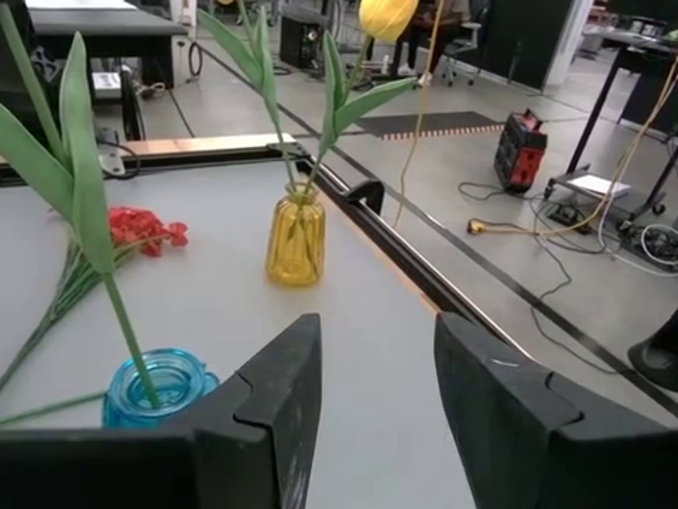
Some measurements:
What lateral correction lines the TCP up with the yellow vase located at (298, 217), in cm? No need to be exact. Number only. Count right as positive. -5
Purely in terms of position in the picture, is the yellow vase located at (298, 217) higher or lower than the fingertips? Higher.
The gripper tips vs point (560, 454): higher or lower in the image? Higher.
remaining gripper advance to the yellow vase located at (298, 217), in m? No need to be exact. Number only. 0.38
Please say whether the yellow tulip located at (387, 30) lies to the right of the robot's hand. Yep.
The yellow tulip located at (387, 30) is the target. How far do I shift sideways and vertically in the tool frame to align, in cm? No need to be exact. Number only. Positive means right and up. [2, 9]
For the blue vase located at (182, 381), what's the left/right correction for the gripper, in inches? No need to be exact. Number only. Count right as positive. -4
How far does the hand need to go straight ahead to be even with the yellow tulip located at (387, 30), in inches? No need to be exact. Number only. 10
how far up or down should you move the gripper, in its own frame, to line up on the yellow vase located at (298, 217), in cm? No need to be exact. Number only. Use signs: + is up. -8
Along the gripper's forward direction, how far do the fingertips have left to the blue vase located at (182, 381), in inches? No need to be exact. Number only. 4
